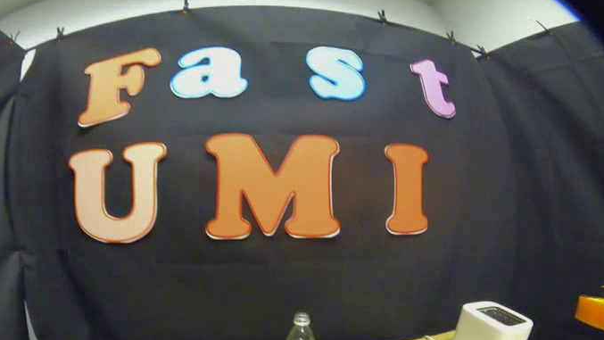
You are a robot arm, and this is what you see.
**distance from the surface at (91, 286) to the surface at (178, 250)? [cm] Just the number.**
31.4

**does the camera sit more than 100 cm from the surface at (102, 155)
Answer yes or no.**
No

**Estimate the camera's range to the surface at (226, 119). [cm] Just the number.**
76.4

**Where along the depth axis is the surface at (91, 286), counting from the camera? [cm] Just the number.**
58.5

